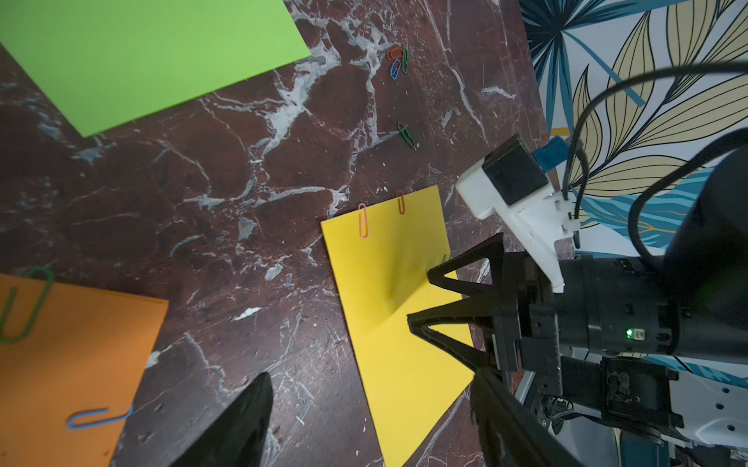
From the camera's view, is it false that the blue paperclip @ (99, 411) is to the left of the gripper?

no

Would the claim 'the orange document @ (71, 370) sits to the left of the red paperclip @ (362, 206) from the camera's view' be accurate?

yes

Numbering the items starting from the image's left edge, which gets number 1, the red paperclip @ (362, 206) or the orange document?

the orange document

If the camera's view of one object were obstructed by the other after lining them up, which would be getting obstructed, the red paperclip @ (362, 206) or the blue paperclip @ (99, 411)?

the red paperclip

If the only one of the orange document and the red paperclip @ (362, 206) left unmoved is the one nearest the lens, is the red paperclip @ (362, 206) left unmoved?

no

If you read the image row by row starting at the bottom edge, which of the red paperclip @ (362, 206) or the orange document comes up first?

the orange document

